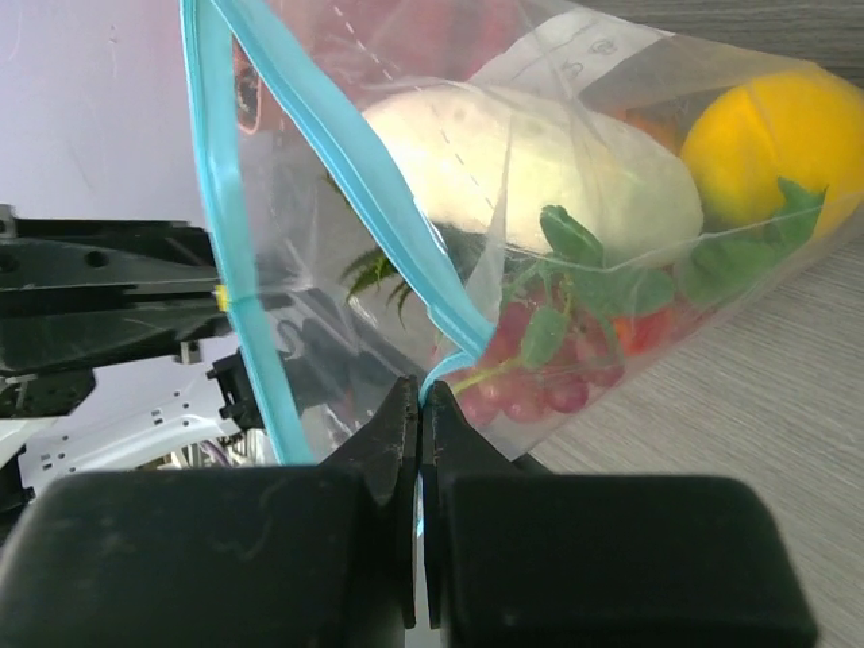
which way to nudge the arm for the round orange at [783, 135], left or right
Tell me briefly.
To center on the round orange at [783, 135], the arm must translate right.

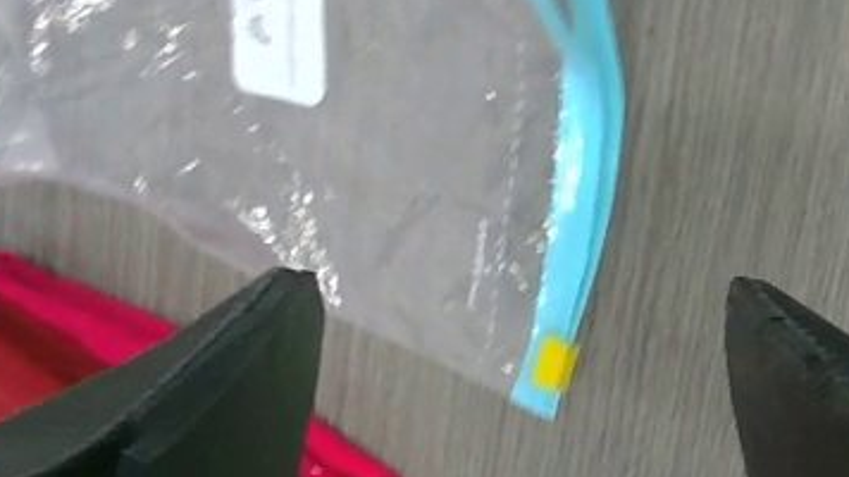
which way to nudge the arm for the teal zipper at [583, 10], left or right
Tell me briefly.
To center on the teal zipper at [583, 10], the arm must translate right.

